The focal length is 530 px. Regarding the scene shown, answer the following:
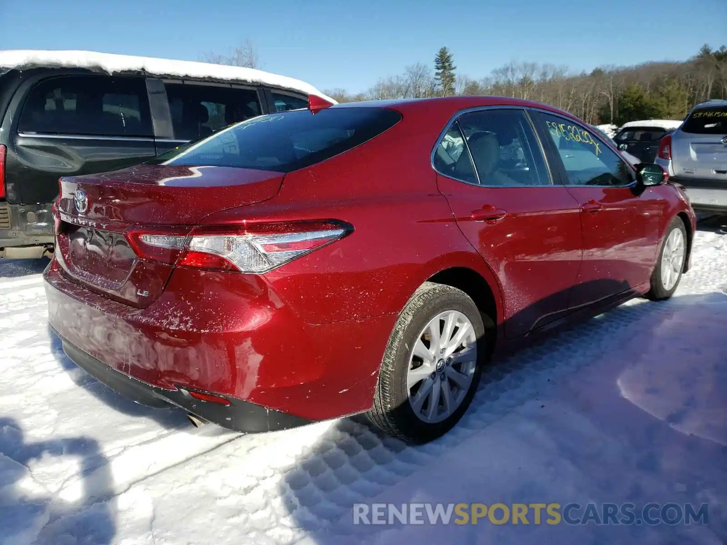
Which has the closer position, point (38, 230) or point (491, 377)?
point (491, 377)

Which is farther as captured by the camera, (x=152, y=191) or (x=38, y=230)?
(x=38, y=230)

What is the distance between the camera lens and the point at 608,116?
4359cm

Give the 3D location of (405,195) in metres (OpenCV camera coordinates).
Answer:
(0.17, -0.32, 2.19)

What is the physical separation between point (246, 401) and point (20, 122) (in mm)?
3801

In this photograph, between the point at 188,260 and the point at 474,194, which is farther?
the point at 474,194

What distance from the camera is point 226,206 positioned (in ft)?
5.94

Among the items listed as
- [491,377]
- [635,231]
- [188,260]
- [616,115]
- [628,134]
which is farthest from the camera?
[616,115]

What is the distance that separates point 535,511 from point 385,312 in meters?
0.95

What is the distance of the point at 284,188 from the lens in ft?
6.28

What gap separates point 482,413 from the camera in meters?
2.68

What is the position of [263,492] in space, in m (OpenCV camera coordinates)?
(-0.40, 0.88, 2.09)

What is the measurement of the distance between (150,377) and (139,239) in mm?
502

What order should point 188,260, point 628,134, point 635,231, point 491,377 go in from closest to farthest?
point 188,260 < point 491,377 < point 635,231 < point 628,134

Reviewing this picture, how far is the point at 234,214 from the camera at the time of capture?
178 cm

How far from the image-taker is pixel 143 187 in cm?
199

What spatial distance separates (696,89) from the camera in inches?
1738

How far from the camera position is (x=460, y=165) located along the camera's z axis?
8.33 feet

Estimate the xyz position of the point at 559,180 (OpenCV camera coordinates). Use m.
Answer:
(1.15, -0.54, 3.09)

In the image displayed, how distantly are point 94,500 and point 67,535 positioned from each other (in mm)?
183

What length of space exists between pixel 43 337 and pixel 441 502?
9.67ft

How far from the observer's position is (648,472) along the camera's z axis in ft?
7.22

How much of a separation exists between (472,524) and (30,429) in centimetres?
208
